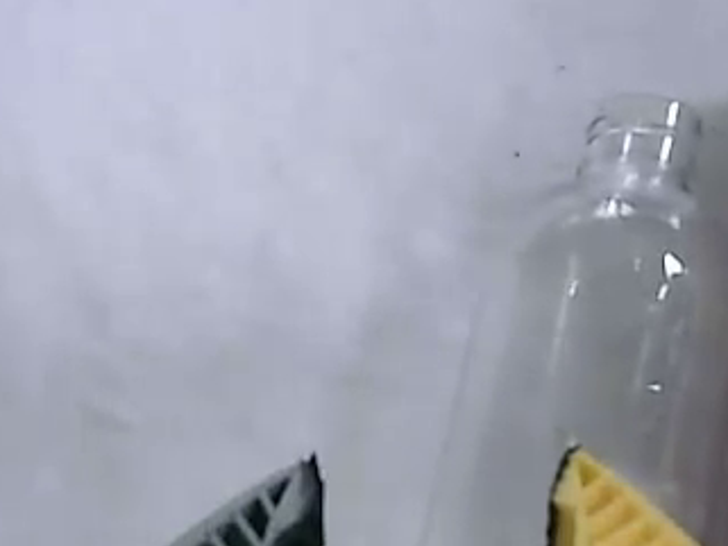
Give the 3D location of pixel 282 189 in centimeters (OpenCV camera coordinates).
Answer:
(-1.5, -1.5, 19.1)

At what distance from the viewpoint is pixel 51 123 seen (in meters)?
0.19

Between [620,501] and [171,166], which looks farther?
[171,166]

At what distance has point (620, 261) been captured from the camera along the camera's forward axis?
0.619 ft

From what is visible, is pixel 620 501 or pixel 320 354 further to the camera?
pixel 320 354

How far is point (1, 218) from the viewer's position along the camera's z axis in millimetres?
187

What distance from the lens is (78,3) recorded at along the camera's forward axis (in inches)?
7.87

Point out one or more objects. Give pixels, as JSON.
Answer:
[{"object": "uncapped clear plastic bottle", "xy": [597, 361]}]

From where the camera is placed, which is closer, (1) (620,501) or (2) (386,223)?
(1) (620,501)

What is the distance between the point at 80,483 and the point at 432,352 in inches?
2.56

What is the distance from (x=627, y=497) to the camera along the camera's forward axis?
0.393ft

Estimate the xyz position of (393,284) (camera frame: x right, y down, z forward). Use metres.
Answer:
(0.005, 0.002, 0.187)

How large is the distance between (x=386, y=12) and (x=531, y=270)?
0.06 meters

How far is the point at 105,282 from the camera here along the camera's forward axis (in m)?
0.18

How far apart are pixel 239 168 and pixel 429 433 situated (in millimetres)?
60

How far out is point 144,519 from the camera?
0.569 feet

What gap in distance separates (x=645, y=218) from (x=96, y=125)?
0.10m

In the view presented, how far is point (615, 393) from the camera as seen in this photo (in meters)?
0.18
